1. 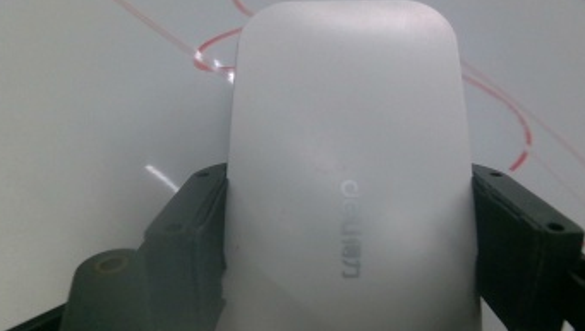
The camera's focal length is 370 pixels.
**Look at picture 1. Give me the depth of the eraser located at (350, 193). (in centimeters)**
8.6 cm

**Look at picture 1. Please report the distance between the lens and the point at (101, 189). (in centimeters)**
12.6 cm

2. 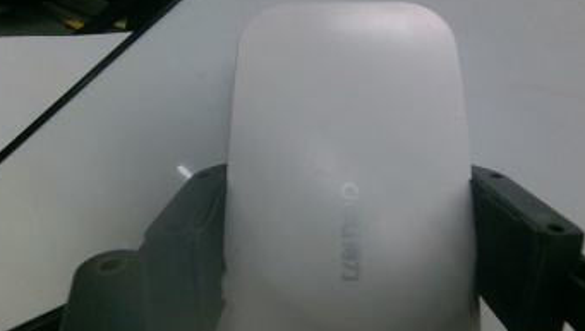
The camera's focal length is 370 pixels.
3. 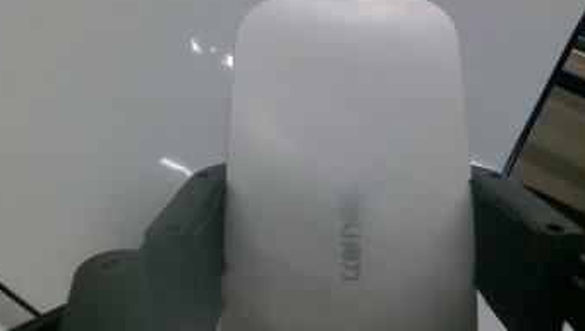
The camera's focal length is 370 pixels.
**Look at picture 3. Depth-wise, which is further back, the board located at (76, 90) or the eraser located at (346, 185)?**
The board

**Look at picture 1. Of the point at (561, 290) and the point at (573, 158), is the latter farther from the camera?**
Yes

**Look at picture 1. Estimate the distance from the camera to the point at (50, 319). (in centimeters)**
6.3 cm

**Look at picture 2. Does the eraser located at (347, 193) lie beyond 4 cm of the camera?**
Yes

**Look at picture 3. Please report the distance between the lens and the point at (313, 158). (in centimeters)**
8.8 cm

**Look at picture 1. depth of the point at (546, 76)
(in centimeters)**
12.3 cm

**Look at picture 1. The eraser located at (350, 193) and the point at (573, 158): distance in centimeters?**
8.5 cm

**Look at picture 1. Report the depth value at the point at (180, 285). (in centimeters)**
7.1 cm

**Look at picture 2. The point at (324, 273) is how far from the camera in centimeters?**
8.3 cm

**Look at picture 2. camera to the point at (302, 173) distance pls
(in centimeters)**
8.8 cm

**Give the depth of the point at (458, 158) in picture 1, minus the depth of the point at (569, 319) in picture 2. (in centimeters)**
2.1 cm

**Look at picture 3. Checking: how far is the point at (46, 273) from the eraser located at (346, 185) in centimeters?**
18.8 cm

